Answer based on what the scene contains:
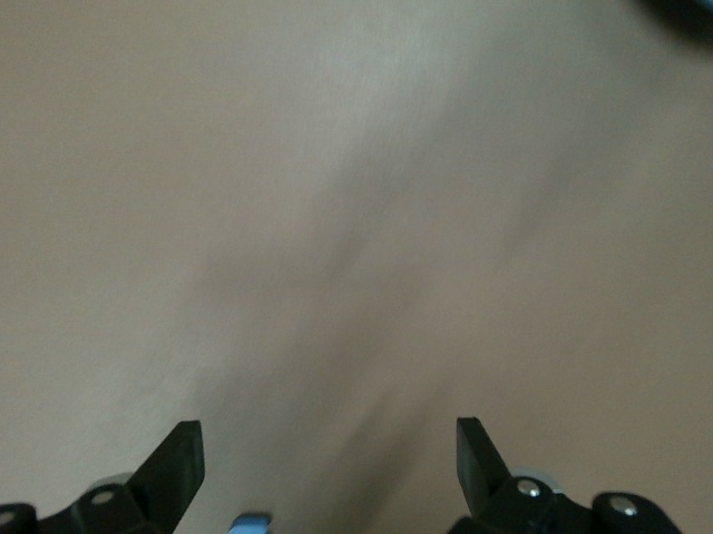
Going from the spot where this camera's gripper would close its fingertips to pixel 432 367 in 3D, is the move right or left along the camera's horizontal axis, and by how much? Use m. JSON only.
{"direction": "right", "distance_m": 0.057}

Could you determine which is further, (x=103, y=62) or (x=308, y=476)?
(x=308, y=476)

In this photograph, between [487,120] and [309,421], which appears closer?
[487,120]

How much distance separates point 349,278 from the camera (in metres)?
0.256

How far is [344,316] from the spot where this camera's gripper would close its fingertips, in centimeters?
10.0

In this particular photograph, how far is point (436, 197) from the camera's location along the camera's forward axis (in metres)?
0.251

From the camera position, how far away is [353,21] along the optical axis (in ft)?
0.770

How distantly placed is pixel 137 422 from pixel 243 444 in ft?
0.215

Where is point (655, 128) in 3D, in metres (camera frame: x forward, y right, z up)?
(0.253, 0.176, 0.083)

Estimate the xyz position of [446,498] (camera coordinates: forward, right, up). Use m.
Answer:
(0.281, 0.057, -0.151)

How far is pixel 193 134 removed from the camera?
0.239 m

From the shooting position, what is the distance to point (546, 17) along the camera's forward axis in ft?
0.787

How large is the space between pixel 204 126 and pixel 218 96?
0.018m

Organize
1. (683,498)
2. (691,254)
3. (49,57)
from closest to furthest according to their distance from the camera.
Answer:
(49,57)
(691,254)
(683,498)

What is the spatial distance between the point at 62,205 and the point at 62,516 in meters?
0.193

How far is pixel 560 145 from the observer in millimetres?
251

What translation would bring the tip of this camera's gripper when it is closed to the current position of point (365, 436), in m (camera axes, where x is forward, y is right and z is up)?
(0.108, 0.015, -0.046)

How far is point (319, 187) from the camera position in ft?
0.810

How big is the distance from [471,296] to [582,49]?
15.5 centimetres

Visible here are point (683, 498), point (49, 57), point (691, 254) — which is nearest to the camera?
point (49, 57)

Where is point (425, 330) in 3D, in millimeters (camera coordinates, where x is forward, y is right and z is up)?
(263, 40, -38)

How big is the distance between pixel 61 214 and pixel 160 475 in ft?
0.621

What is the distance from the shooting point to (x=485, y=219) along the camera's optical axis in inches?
10.04

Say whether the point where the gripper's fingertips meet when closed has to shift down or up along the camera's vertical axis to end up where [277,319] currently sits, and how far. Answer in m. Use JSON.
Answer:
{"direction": "up", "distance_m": 0.029}

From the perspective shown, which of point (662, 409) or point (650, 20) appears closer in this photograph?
point (650, 20)

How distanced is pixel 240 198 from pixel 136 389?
0.132 meters

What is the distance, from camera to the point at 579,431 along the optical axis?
28.0cm
